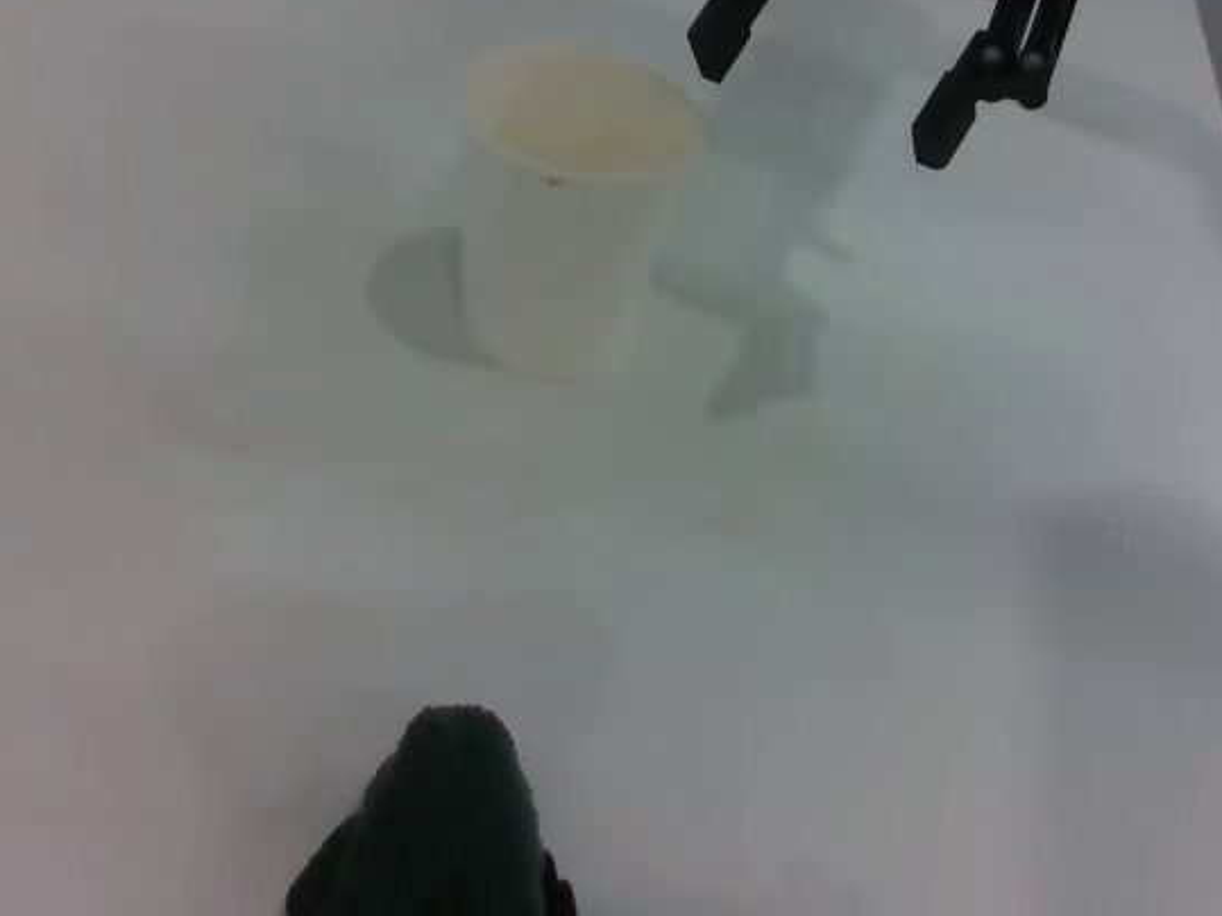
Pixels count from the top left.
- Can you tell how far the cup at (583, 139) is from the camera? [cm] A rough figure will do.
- 43 cm.
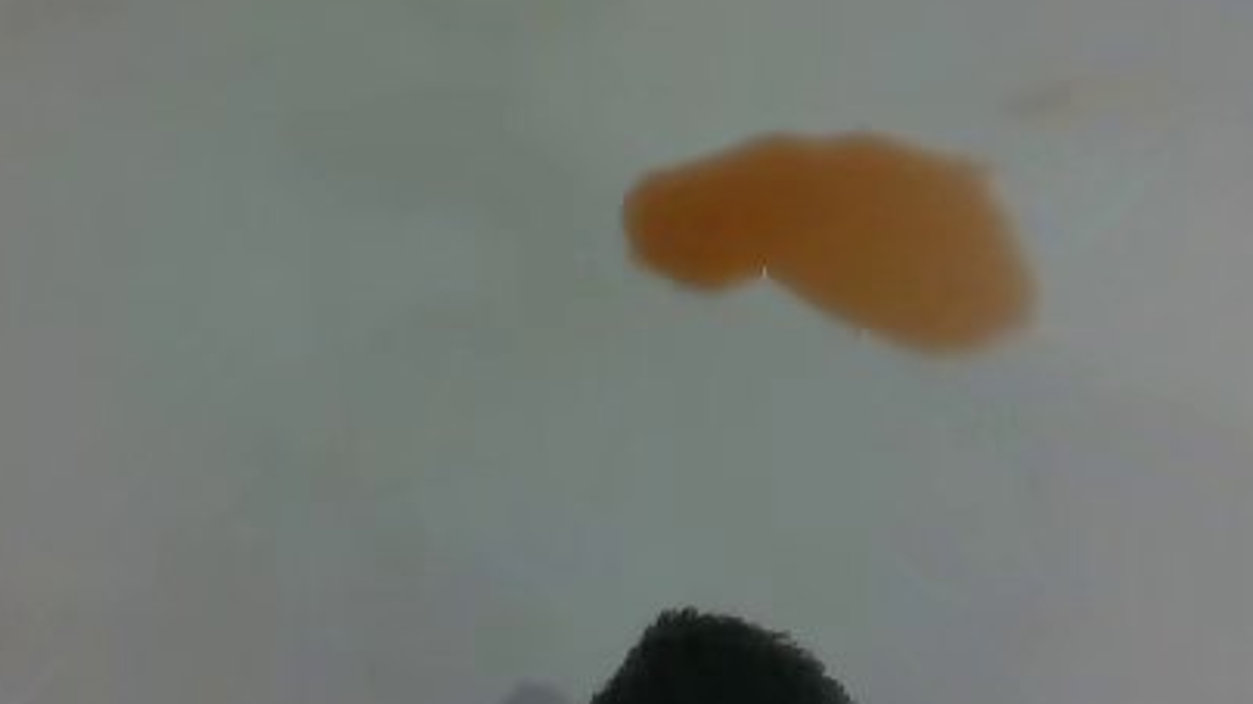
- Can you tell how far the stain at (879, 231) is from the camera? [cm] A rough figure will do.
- 26 cm.
